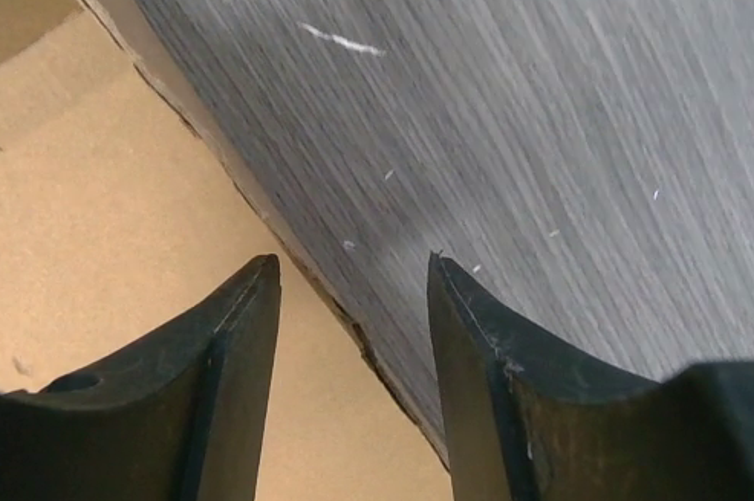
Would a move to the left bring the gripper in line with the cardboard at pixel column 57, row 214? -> yep
